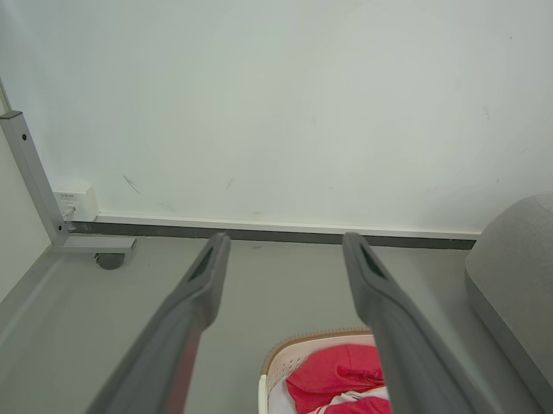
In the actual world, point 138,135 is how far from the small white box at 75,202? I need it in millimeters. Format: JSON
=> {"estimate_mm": 249}
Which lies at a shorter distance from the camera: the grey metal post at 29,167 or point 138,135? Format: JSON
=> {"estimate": "grey metal post at 29,167"}
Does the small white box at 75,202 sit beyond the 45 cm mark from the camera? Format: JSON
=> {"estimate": true}
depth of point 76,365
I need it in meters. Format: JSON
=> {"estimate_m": 0.506}
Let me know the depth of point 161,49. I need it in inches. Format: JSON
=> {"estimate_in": 23.4}
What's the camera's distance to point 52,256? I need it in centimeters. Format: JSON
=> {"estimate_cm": 67.9}
